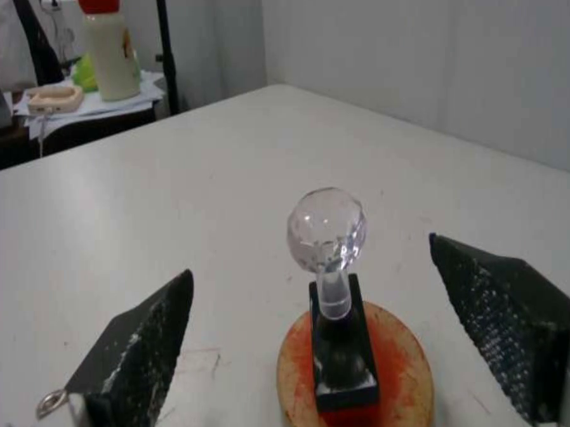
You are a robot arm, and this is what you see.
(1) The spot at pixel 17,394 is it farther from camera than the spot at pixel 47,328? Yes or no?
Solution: No.
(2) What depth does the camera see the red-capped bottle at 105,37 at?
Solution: 70.6 centimeters.
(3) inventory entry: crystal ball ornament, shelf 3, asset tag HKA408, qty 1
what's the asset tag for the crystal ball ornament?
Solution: HKA408
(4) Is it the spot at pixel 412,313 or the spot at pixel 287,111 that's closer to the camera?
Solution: The spot at pixel 412,313.
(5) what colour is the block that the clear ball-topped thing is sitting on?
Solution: the block is black.
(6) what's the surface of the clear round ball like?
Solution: faceted, like cut crystal
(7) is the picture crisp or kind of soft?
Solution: kind of soft and grainy
